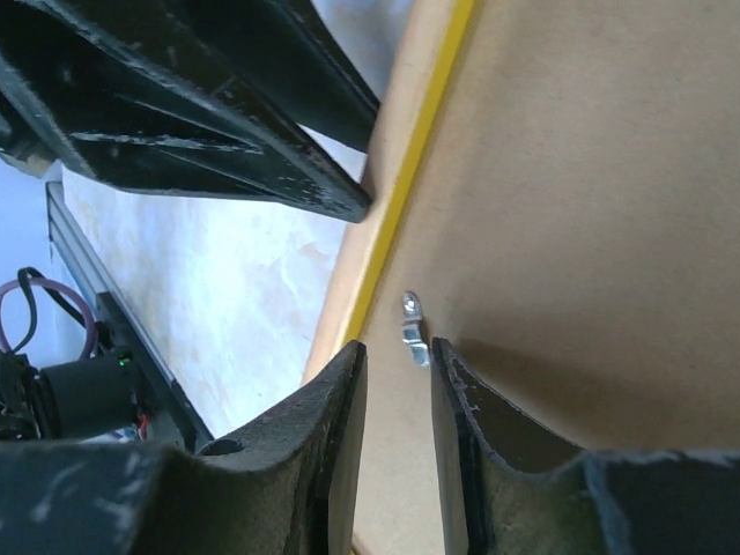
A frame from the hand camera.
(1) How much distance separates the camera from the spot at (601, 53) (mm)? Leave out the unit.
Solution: 104
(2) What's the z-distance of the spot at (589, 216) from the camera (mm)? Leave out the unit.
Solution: 111
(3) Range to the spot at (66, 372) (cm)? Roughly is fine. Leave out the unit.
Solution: 39
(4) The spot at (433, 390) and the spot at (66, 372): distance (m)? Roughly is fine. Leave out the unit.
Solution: 0.35
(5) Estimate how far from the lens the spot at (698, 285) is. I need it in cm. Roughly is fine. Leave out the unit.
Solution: 10
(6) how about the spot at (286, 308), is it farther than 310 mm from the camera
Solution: no
